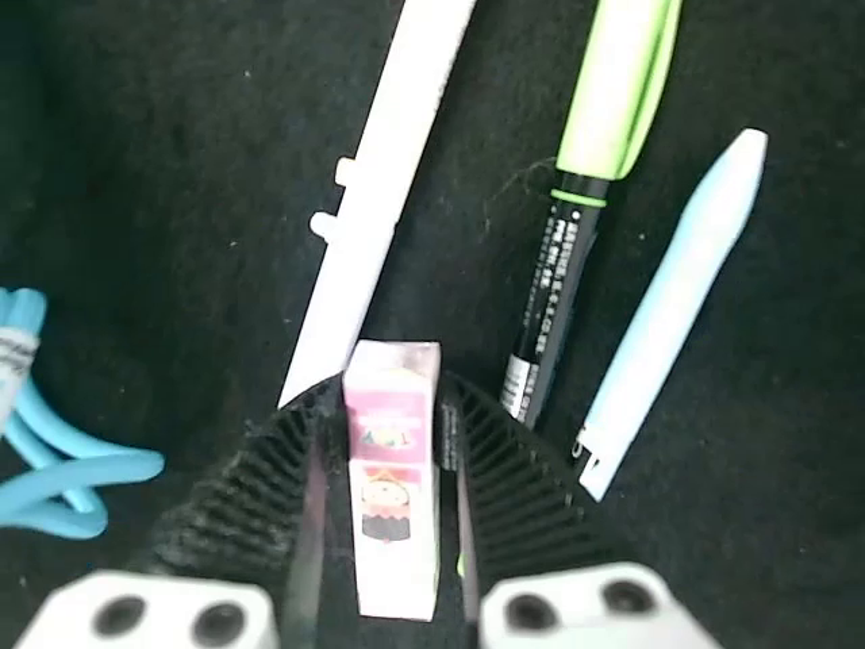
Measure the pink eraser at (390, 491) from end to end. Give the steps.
Real size ≈ 6.5 cm
Opposite edges: (390, 617), (392, 342)
Apparent size = √((392 - 390)² + (617 - 342)²) = 275 px
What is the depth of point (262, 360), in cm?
15.0
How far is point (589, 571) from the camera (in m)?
0.080
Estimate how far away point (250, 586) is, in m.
0.080
